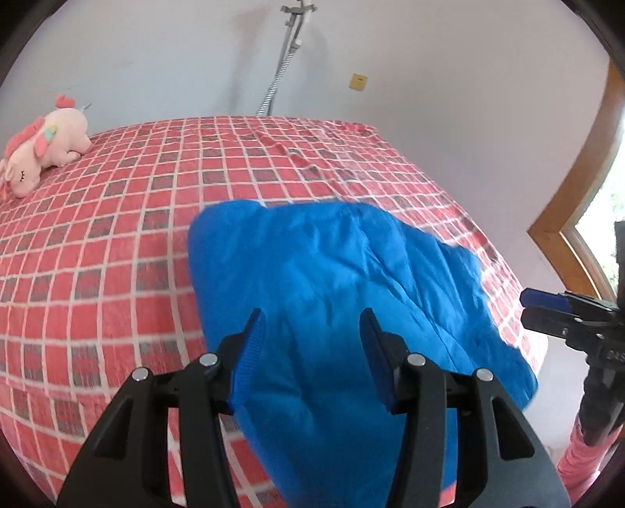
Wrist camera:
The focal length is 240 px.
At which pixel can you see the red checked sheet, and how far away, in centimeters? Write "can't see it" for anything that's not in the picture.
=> (116,242), 24 centimeters
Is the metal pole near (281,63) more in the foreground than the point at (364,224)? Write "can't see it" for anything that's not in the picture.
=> Nope
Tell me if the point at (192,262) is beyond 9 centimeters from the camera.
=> Yep
